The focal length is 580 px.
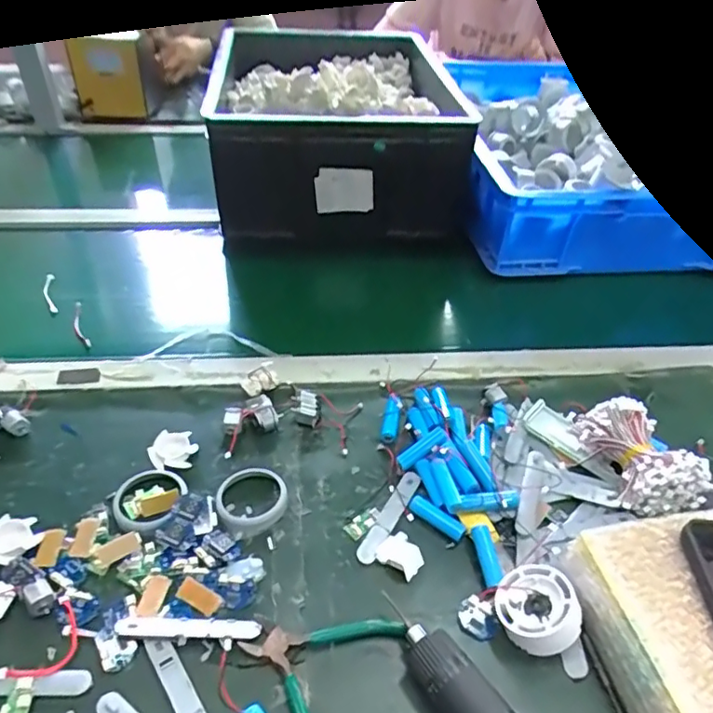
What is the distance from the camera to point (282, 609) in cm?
41.3

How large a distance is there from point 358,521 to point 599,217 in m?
0.483

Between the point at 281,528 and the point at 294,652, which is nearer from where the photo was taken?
the point at 294,652

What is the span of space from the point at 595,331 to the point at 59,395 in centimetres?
66.8

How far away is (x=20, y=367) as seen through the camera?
57.9 centimetres

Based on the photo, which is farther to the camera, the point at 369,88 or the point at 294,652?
the point at 369,88

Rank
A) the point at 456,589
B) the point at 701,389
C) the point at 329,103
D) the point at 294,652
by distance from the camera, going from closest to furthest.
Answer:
the point at 294,652 < the point at 456,589 < the point at 701,389 < the point at 329,103

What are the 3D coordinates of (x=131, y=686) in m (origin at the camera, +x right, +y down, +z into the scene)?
(-0.144, 0.212, 0.369)

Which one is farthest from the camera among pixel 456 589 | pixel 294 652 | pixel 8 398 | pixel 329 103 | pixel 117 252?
pixel 117 252

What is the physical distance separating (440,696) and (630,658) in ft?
0.404

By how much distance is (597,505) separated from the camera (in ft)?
1.612

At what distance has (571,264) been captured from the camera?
75.5 centimetres

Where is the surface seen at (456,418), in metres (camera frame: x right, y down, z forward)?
(0.096, 0.059, 0.551)

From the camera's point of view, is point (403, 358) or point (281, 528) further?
point (403, 358)

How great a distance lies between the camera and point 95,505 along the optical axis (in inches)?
18.41

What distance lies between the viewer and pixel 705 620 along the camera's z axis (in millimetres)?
372

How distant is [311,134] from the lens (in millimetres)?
706

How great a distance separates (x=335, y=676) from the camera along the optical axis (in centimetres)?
38.6

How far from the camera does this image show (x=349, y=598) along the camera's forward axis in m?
0.428

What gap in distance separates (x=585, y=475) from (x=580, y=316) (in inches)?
13.63

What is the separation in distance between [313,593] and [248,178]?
518mm

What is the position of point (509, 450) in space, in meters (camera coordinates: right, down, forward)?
(0.140, 0.086, 0.527)

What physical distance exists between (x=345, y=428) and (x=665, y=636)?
0.298m
